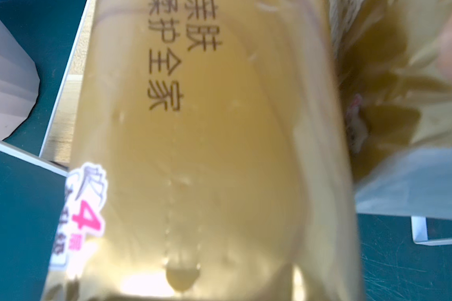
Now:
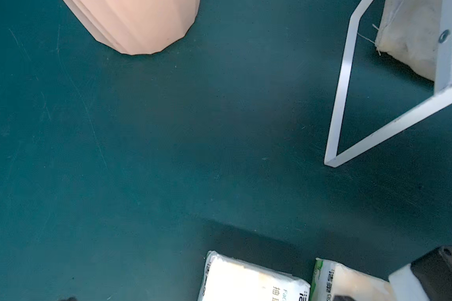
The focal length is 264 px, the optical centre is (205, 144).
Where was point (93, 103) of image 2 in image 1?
out of view
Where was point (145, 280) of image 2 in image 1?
out of view
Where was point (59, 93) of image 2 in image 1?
out of view
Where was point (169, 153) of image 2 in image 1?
[14, 225]
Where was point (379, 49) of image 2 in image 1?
hidden
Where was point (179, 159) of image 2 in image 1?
[21, 229]
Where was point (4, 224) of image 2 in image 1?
out of view
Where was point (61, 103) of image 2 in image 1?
out of view
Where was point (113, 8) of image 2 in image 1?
out of view
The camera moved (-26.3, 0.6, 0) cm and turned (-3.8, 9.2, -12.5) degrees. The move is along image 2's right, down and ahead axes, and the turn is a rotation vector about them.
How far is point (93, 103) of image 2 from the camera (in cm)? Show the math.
Same point in image 1: out of view, so can't triangulate
Depth by eye ~ 30.2 cm
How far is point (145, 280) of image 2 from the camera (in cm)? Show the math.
Same point in image 1: out of view, so can't triangulate
Depth by eye ~ 26.1 cm
